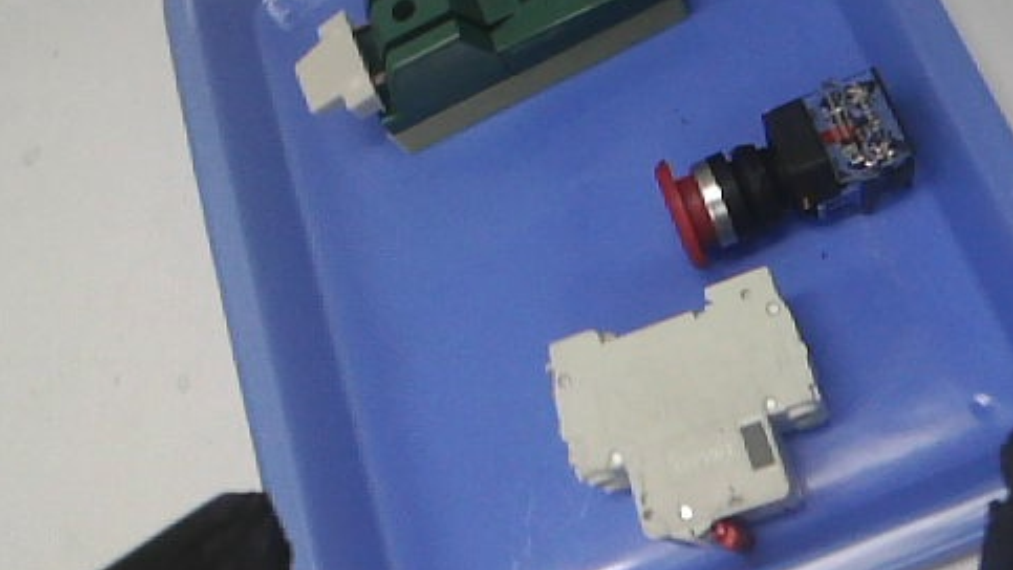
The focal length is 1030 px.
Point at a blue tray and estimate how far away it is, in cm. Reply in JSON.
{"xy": [380, 547], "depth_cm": 35.1}
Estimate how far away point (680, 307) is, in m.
0.351
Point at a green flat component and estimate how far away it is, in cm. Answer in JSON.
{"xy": [508, 9], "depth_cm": 36.6}
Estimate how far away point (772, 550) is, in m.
0.309
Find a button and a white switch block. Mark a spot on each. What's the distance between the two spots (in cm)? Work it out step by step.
Button: pixel (779, 185), depth ≈ 32.8 cm
White switch block: pixel (684, 407), depth ≈ 30.2 cm
Difference in the image plane ≈ 7.5 cm
Depth difference = 32.8 − 30.2 = 2.6 cm
Total distance = √(difference in the image plane² + depth difference²) = √(7.5² + 2.6²) = 7.9 cm
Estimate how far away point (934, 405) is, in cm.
31.9
